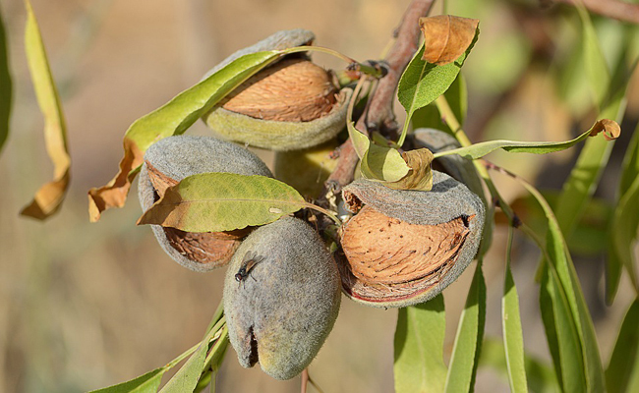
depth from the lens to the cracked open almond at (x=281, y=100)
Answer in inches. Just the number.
9.6

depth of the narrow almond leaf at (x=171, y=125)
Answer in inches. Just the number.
9.5

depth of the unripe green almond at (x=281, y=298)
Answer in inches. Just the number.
8.0

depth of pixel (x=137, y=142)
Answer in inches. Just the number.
9.5

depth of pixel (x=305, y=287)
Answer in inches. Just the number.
8.1

